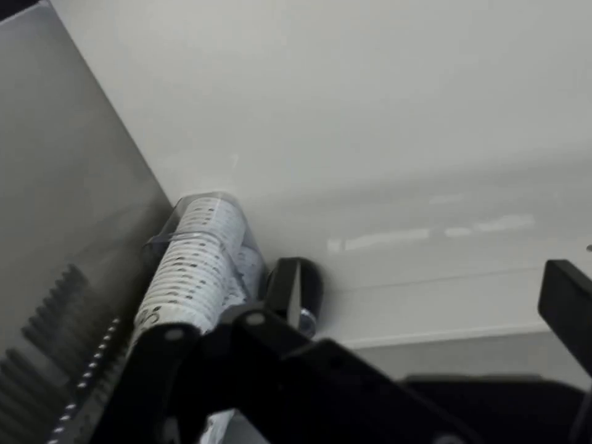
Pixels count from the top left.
depth of the spot at column 351, row 143
[mm] 565 millimeters.
Give me the range from the camera to the spot at column 356, row 99. [mm] 526 millimeters.
Let me know the depth of the spot at column 502, row 82. [mm] 485 millimeters.
